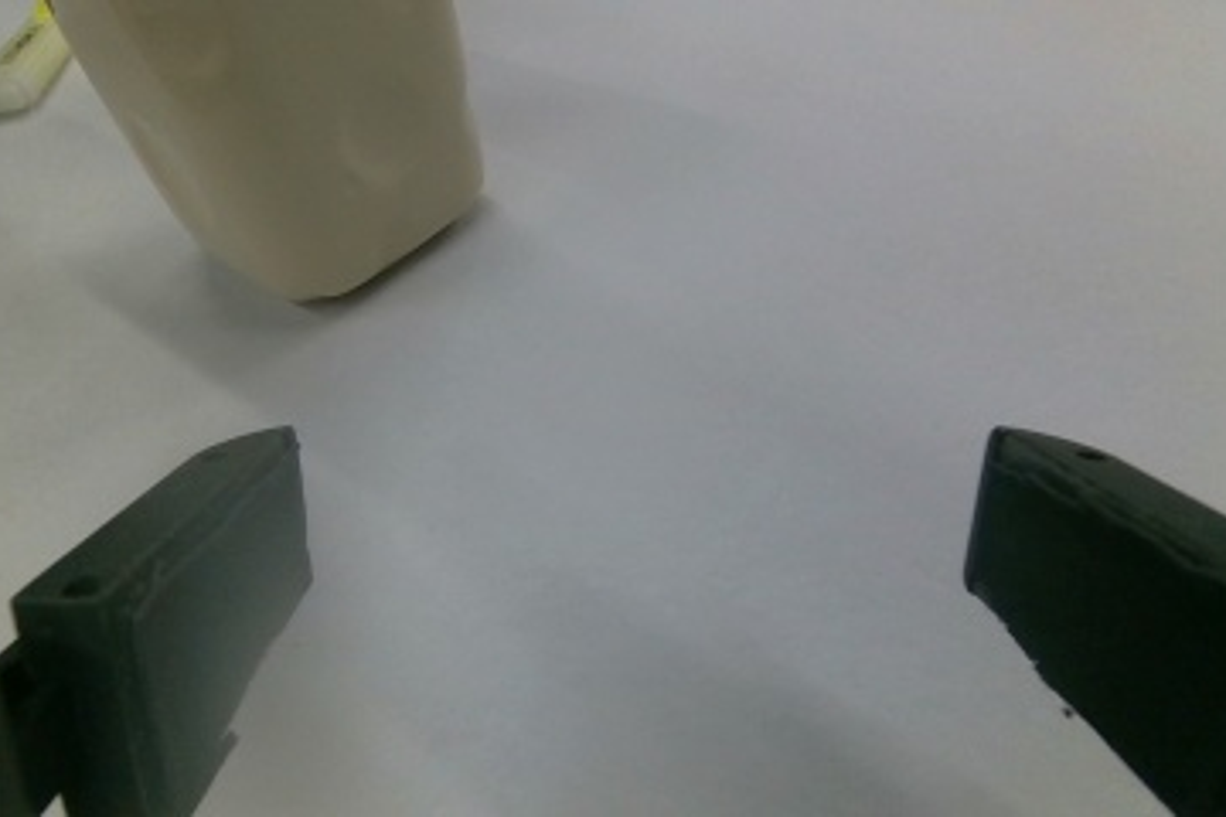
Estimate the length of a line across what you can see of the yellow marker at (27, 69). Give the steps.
True size ~ 2.8 cm
Opposite edges: (1, 48), (49, 87)
Size in the image = sqrt((49 - 1)**2 + (87 - 48)**2) = 62 px
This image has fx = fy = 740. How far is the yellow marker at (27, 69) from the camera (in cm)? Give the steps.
Depth = focal length * true size / size in the image = 740 * 2.8 / 62 = 33.4 cm
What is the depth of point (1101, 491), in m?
0.074
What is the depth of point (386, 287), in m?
0.220
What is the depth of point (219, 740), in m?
0.072
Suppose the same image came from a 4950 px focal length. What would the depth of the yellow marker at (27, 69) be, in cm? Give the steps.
Depth = focal length * true size / size in the image = 4950 * 2.8 / 62 = 223.5 cm
